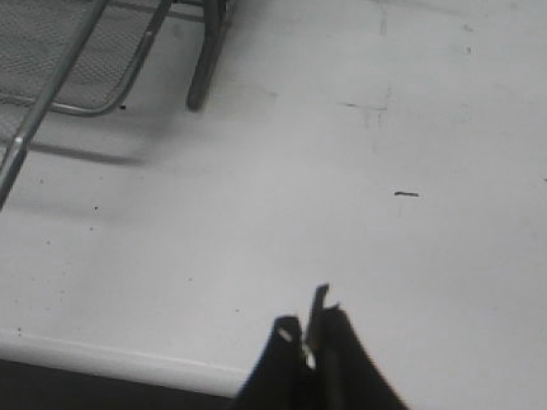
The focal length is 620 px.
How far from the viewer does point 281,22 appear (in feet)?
1.596

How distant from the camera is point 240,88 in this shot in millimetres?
445

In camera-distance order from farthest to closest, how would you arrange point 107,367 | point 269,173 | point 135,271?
point 269,173 → point 135,271 → point 107,367

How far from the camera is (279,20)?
0.487 m

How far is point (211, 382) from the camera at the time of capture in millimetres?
328

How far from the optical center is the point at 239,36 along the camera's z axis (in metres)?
0.476

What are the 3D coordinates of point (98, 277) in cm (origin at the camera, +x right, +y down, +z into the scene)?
(-9.8, 4.1, 35.9)

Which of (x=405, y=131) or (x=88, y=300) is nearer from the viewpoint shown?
(x=88, y=300)

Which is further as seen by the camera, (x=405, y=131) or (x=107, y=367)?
(x=405, y=131)

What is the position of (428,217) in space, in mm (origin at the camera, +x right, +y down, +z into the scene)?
(96, 8, 383)

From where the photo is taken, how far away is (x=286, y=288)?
35.6 centimetres

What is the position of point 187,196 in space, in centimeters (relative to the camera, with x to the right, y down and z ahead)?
(-5.4, -0.6, 39.2)

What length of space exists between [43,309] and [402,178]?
8.92 inches

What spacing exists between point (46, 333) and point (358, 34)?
306 millimetres

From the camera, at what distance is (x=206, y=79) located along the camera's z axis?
1.442 ft

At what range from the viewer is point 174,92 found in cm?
44.2

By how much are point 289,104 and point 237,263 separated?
131 mm

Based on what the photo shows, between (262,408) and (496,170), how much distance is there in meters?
0.359

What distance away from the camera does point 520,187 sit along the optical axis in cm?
39.7

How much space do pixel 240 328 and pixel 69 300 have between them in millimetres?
95

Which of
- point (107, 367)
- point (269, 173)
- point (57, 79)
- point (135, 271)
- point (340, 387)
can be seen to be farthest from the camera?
point (269, 173)

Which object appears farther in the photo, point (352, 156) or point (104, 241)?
point (352, 156)

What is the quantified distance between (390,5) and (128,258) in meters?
0.293
